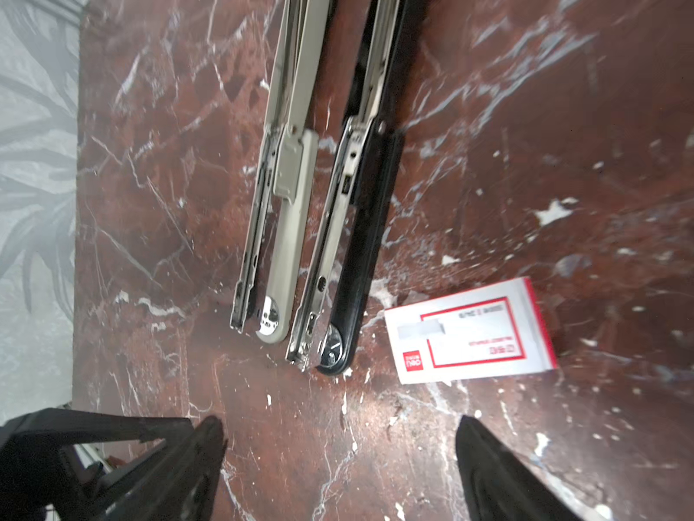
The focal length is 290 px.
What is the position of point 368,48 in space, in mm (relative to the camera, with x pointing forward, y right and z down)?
(164, 12, -110)

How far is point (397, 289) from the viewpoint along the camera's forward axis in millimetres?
180

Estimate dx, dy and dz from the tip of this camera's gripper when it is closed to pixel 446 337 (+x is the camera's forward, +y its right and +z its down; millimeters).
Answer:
(60, 56, -14)

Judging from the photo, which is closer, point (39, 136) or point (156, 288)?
point (156, 288)

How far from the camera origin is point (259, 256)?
0.677ft

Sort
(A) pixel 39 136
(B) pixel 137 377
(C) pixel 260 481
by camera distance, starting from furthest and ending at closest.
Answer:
1. (A) pixel 39 136
2. (B) pixel 137 377
3. (C) pixel 260 481

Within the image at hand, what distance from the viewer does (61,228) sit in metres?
0.564

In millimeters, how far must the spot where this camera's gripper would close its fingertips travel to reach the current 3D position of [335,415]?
119

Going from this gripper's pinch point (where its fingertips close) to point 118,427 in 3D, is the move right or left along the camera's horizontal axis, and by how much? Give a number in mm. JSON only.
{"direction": "left", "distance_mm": 122}

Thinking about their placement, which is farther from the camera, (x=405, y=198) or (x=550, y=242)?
(x=405, y=198)

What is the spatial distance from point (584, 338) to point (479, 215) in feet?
0.223

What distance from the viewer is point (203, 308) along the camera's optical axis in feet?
0.951

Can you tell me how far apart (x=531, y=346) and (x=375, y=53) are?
0.159 meters

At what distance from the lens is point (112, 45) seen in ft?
1.419

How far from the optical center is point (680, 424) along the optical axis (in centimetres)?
11.5

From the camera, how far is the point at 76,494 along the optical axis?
0.154m

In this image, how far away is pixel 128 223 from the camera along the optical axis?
0.391 meters

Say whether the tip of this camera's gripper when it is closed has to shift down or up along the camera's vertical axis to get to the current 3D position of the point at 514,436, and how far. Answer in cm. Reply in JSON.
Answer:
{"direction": "down", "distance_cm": 2.9}

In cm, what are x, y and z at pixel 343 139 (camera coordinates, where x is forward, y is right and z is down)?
(16.6, -0.3, -6.4)

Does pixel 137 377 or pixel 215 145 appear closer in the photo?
pixel 215 145

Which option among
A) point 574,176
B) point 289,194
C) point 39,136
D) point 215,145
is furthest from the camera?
point 39,136

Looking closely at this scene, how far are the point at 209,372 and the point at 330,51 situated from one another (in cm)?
28.3

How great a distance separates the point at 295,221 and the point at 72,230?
2.081ft

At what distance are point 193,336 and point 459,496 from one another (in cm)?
26.6

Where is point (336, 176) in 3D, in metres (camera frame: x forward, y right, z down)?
(0.171, -0.007, -0.046)

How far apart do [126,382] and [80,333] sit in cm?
20.4

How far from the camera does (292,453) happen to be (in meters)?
0.222
